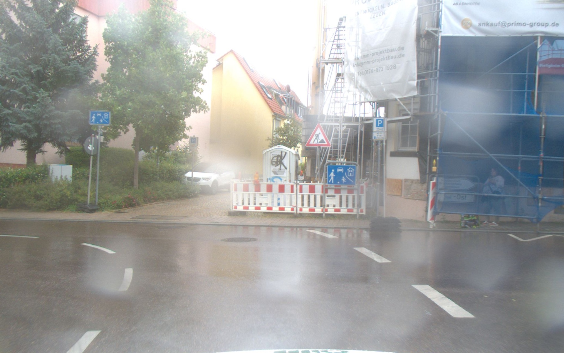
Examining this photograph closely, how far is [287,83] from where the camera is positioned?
176ft

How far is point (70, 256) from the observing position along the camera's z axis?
1783 centimetres

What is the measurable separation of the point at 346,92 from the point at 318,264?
8.58m

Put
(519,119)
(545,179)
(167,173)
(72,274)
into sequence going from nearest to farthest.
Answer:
(72,274) < (545,179) < (519,119) < (167,173)

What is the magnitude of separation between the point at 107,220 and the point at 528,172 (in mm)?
12602

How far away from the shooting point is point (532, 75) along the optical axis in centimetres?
1282

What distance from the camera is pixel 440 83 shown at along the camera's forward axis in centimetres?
1406

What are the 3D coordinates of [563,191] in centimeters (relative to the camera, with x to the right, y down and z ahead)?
(799, 48, 1368)

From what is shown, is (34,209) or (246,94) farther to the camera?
(246,94)

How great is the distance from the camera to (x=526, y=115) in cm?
1222

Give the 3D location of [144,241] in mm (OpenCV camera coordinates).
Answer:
(-3050, 1382, 10179)

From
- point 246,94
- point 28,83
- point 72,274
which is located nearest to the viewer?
point 72,274

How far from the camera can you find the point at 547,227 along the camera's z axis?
12.6 m

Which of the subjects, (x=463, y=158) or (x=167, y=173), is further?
(x=167, y=173)

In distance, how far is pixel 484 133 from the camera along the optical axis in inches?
553

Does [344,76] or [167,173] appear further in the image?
[167,173]

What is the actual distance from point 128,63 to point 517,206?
49.8ft

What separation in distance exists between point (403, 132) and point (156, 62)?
9.38m

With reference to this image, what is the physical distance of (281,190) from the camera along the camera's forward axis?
15.2 metres

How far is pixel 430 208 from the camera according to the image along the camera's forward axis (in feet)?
41.2

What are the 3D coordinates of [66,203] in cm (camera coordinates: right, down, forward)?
(-766, 100, 1651)

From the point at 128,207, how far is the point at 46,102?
479 centimetres

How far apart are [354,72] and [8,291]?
14.9 metres
